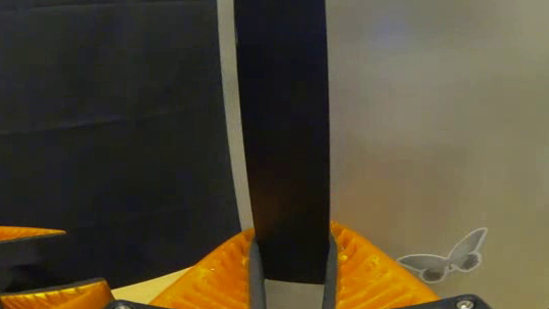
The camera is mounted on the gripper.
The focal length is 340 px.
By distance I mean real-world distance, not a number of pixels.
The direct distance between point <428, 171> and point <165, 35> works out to 57.4 cm.
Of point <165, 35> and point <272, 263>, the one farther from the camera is point <165, 35>.
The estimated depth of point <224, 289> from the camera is 10.3 cm.
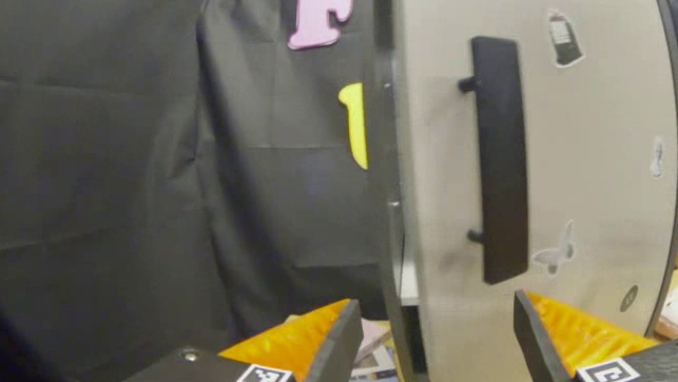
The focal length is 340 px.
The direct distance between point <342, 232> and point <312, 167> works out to 23.1 cm.
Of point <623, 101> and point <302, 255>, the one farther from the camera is point <302, 255>.
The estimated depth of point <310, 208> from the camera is 100.2 cm.
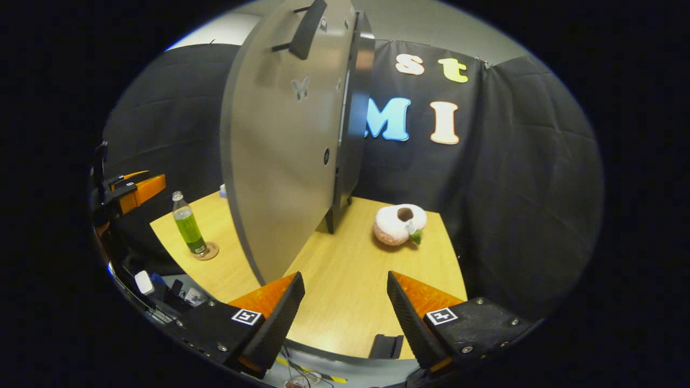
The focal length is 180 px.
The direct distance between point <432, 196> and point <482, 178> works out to 29.2 cm.
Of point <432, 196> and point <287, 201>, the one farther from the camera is point <432, 196>.
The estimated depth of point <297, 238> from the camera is 29.2 cm.
